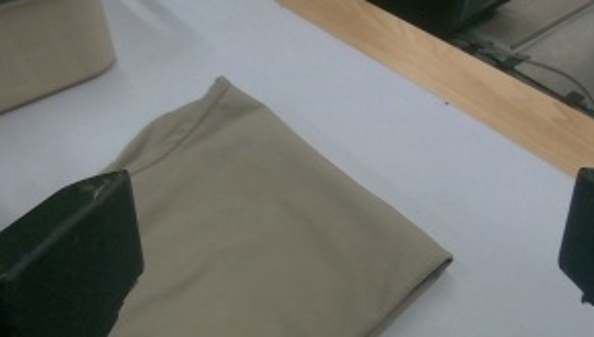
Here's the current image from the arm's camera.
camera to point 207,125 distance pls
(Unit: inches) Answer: 11.4
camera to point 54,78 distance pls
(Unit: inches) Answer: 13.4
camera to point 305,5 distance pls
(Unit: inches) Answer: 19.4
